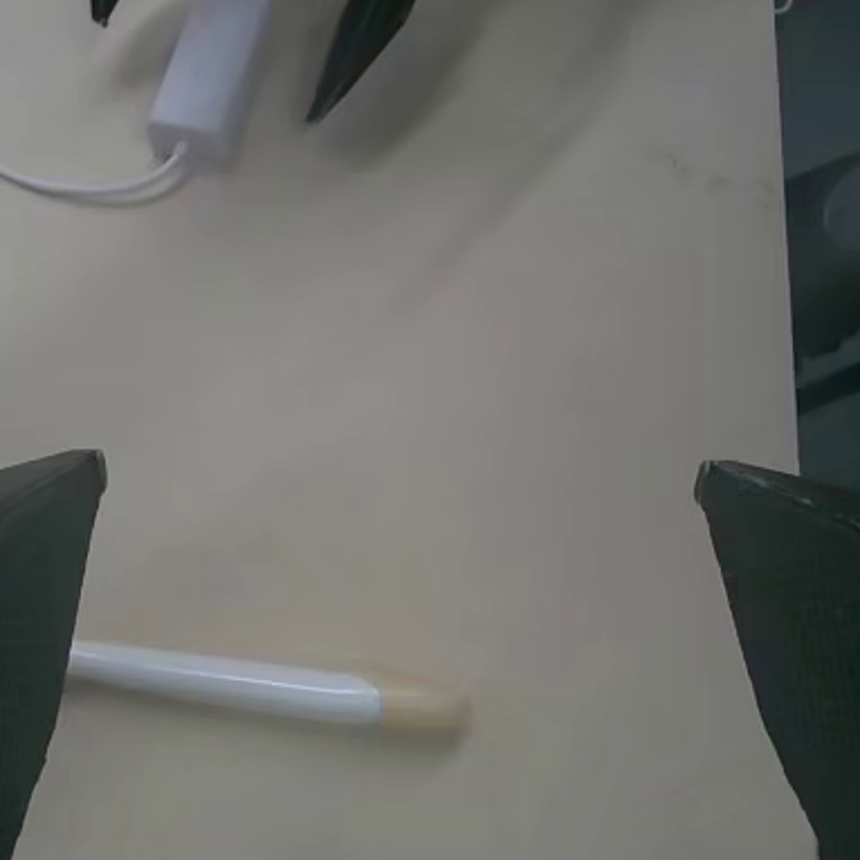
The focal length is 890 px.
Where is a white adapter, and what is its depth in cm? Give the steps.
Pixel: (212, 77)
Opposite edges: (184, 29), (261, 55)
Size in pixels = √((261 − 184)² + (55 − 29)²) = 81 px
Real size ≈ 2.8 cm
Distance = focal length × real size / size in pixels = 890 × 2.8 / 81 = 30.8 cm
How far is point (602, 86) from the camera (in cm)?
29.1
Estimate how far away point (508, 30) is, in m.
0.302
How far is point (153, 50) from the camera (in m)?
0.303
